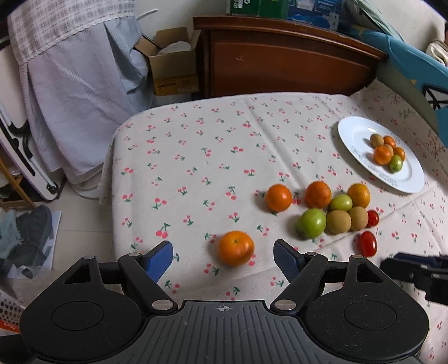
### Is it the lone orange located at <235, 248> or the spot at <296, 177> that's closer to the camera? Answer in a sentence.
The closer one is the lone orange located at <235, 248>.

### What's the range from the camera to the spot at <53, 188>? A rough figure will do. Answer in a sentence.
It's roughly 598mm from the lens.

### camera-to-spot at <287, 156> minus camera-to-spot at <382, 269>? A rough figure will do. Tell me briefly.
132mm, approximately.

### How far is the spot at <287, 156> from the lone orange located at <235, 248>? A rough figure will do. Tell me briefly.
roughly 165mm

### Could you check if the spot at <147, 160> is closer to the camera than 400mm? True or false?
True.

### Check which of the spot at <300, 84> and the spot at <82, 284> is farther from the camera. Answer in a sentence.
The spot at <300, 84> is the farther one.

